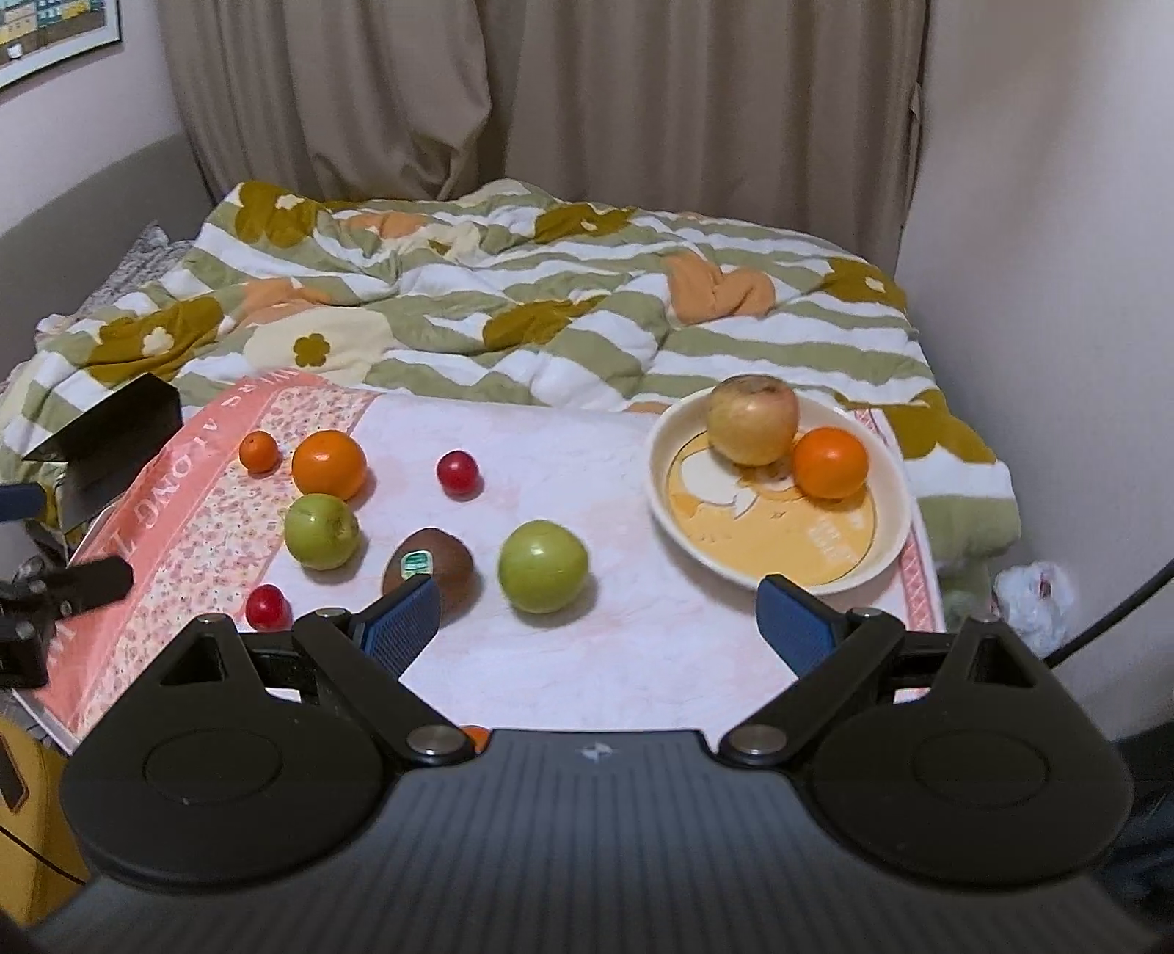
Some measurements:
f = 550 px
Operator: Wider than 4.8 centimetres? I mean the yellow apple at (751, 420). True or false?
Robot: True.
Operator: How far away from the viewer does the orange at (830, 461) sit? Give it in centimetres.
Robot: 36.8 centimetres.
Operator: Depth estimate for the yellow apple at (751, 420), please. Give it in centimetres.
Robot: 37.6 centimetres.
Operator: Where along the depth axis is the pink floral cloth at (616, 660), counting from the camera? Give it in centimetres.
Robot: 30.7 centimetres.
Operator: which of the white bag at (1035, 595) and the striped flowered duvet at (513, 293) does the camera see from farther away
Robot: The striped flowered duvet.
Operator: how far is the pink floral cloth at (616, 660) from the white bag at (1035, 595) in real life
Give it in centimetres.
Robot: 69.5 centimetres.
